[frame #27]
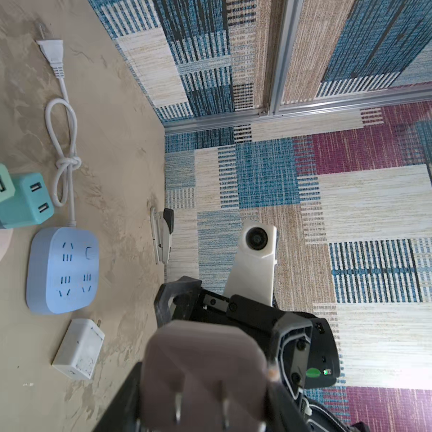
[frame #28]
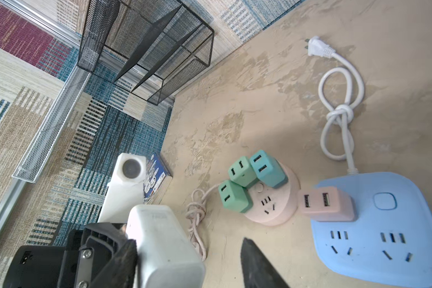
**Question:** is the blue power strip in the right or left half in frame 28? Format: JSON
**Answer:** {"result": "right"}

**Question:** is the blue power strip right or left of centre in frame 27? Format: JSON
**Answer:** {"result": "left"}

